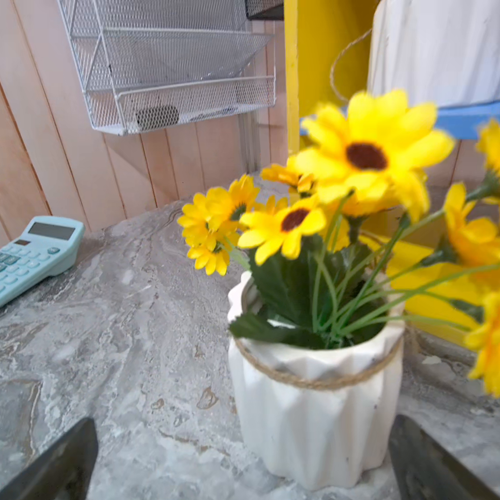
Q1. How far must the jaws travel forward to reach the level of the twine at 284,378 (inches)?
A1. approx. 1.1 inches

Q2. Does the direction the gripper faces take it within 1.2 inches of the twine at 284,378?
A2. yes

